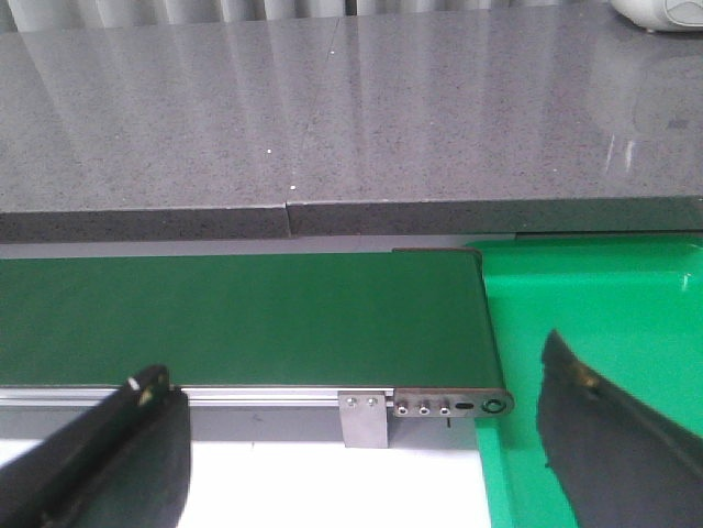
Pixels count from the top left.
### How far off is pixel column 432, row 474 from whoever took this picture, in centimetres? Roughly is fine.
Roughly 40 centimetres.

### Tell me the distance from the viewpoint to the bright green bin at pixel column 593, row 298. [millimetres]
That's 525 millimetres.

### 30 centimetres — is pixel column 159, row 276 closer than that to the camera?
nope

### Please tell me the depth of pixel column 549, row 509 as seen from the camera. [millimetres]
It's 373 millimetres away.

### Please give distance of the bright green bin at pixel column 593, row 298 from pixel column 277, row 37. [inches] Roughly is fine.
I'd say 27 inches.

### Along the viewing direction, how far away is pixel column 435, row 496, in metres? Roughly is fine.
Approximately 0.39 metres.

